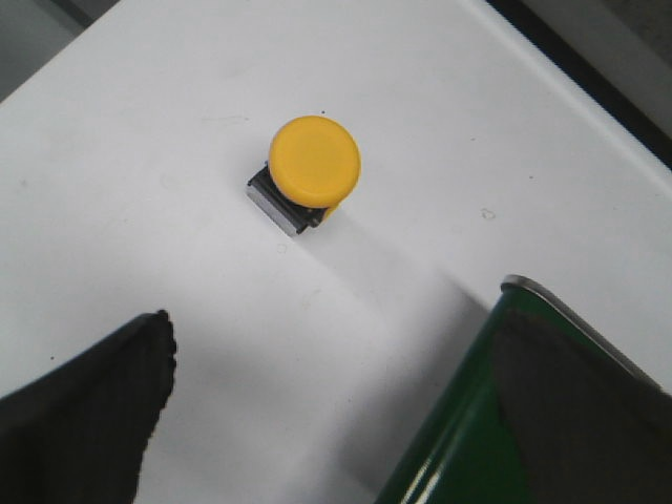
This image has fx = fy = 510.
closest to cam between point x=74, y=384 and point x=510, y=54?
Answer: That's point x=74, y=384.
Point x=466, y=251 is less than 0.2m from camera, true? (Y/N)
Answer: N
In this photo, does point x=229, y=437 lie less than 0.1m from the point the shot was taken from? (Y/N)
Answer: N
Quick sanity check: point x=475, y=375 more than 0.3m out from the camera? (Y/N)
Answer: N
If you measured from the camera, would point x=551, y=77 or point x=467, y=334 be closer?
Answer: It's point x=467, y=334.
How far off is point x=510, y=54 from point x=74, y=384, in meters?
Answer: Around 0.328m, point to point.
